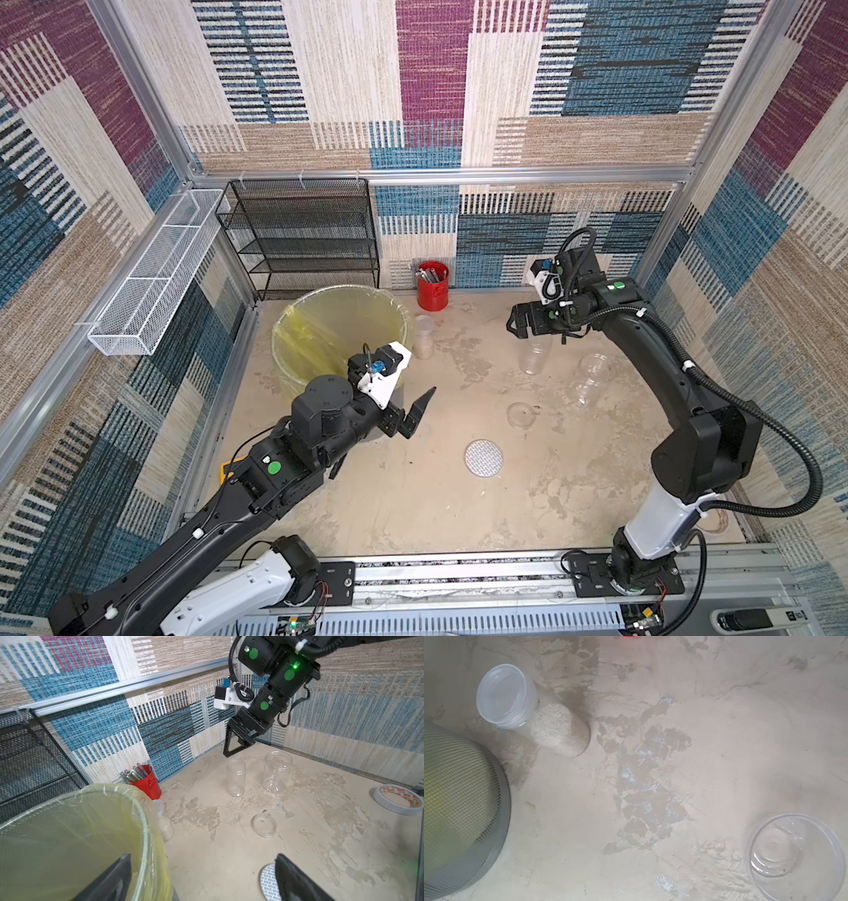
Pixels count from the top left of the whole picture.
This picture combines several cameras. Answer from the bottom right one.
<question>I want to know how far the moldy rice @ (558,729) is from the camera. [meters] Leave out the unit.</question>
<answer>0.32</answer>
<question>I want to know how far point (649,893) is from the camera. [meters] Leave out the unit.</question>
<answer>0.31</answer>
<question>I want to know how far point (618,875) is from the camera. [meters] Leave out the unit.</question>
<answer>0.32</answer>
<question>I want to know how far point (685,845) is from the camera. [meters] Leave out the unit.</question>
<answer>0.30</answer>
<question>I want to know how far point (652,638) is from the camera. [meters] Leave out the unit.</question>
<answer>0.38</answer>
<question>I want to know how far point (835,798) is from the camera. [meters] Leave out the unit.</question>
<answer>0.26</answer>
